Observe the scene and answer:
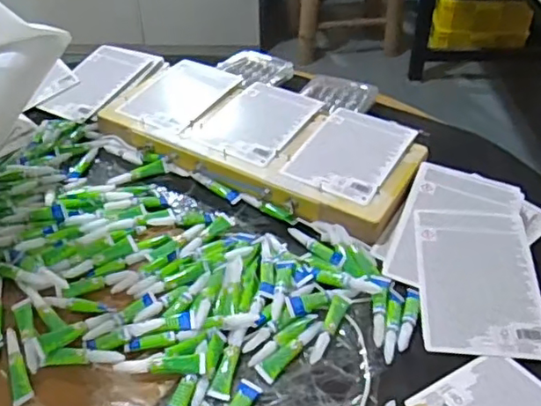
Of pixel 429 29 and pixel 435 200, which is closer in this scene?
pixel 435 200

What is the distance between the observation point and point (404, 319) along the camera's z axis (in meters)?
0.606

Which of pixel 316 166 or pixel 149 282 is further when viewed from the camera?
pixel 316 166

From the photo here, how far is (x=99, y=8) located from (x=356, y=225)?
2196mm

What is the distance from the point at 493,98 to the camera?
2.507m

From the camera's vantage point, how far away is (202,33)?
2.550m

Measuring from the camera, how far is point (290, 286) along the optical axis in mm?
626

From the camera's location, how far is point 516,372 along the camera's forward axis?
22.14 inches

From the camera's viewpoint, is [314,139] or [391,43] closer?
[314,139]

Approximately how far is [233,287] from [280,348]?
78 mm

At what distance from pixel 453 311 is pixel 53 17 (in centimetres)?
241.6

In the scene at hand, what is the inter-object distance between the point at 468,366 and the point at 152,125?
487mm

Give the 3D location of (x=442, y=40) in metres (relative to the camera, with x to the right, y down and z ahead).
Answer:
(0.745, -0.705, 2.611)

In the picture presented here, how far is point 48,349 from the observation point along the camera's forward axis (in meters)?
0.554

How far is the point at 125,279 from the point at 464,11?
7.516 ft

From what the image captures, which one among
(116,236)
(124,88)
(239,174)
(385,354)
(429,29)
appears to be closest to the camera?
(385,354)

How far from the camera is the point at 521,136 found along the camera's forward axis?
2296 mm

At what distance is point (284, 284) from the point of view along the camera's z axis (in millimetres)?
623

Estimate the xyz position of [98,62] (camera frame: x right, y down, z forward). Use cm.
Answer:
(-27.9, -22.9, 94.3)

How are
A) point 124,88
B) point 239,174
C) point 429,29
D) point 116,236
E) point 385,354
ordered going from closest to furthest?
1. point 385,354
2. point 116,236
3. point 239,174
4. point 124,88
5. point 429,29

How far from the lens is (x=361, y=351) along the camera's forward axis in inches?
22.97

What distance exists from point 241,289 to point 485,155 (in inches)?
16.35

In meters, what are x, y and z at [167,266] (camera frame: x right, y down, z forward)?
(-0.110, 0.067, 0.631)
